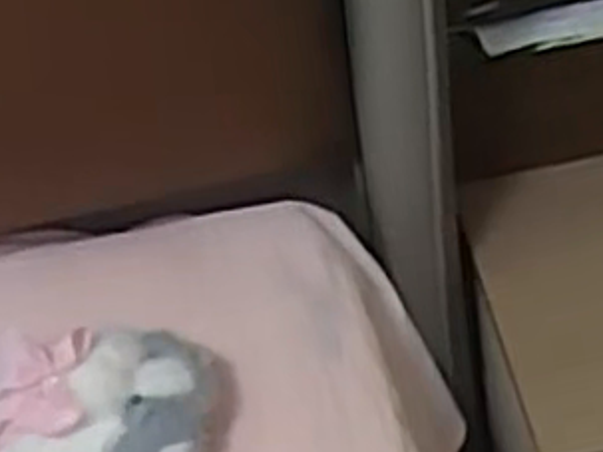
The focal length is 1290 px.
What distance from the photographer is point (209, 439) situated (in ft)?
2.20

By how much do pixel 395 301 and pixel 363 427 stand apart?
171 mm

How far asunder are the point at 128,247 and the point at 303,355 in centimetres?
17.3

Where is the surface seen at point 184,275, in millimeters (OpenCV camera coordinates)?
(-74, 32, 823)

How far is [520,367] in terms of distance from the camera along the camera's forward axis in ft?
2.87

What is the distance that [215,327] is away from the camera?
771 millimetres

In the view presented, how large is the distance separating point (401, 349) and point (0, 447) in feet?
1.03

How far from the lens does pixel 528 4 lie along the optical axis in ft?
3.12

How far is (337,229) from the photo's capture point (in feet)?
2.76

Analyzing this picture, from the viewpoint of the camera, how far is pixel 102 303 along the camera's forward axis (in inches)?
32.07

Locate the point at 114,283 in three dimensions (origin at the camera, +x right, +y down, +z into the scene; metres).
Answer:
(-0.119, 0.037, 0.824)

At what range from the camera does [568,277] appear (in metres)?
0.88

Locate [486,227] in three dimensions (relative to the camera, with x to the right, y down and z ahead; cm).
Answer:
(13.4, 0.2, 92.8)

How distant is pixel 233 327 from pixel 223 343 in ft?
0.04

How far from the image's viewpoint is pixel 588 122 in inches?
36.56

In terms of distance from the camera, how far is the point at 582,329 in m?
0.86
